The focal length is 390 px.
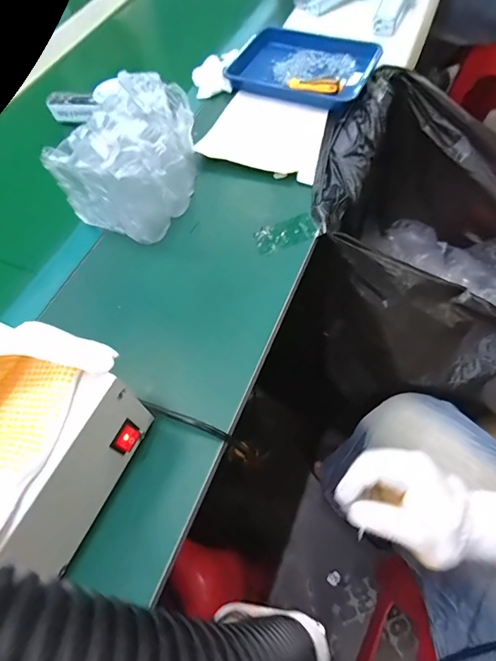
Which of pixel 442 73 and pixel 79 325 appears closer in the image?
pixel 79 325

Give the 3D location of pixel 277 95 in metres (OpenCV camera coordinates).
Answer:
(0.045, -0.358, 0.600)

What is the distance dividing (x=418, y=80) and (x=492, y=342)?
0.410m

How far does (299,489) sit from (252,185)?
756mm

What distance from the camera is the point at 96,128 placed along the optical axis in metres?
0.445

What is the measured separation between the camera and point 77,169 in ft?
1.347

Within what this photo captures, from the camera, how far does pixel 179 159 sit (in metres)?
0.433

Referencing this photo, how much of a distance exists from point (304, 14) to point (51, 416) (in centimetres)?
83.3

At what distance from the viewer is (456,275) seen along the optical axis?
696mm

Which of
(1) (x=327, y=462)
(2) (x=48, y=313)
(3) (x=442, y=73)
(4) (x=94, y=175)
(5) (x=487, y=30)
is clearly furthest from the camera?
(3) (x=442, y=73)

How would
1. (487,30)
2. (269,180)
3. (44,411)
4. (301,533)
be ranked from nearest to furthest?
(44,411) → (269,180) → (301,533) → (487,30)

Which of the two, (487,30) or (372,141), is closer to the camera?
(372,141)

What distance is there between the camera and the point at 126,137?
1.389ft

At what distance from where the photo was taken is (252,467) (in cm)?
92.5

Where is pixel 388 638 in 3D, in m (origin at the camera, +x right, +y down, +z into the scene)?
(0.299, 0.654, 0.837)

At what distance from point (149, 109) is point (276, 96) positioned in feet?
0.804

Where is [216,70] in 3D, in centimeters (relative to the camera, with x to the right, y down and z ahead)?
(-5.1, -42.6, 64.5)

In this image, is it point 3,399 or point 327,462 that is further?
point 327,462

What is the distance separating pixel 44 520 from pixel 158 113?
0.441 metres

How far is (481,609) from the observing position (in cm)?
40.1

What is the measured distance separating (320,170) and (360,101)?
0.163m

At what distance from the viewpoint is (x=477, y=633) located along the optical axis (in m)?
0.399

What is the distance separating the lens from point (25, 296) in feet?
1.537
